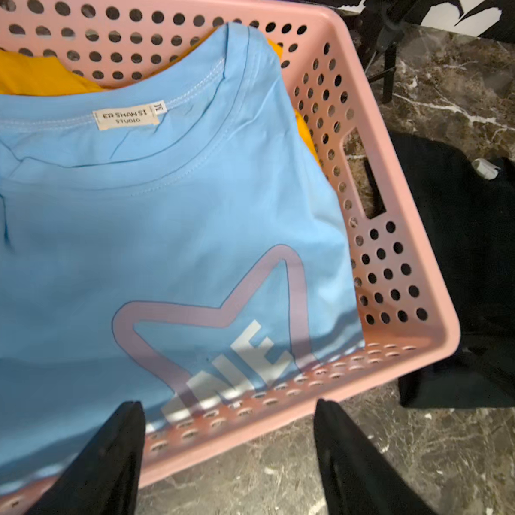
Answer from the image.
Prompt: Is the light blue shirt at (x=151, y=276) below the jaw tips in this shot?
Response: No.

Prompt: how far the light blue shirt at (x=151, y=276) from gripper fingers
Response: The fingertips are 11.1 cm from the light blue shirt.

